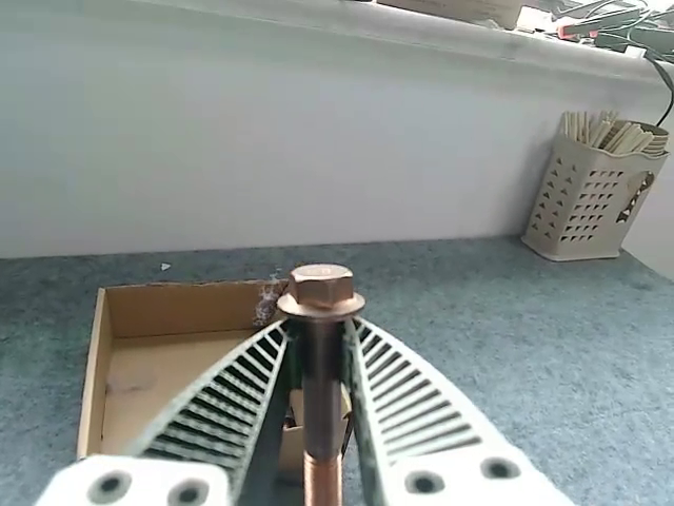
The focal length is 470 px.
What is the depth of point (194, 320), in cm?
39.3
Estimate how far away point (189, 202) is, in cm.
49.0
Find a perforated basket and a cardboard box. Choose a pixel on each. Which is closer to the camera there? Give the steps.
Perforated basket: pixel (593, 192), depth ≈ 61.1 cm
Cardboard box: pixel (158, 334), depth ≈ 38.8 cm
Depths: 38.8 < 61.1
Answer: cardboard box
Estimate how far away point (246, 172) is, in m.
0.497
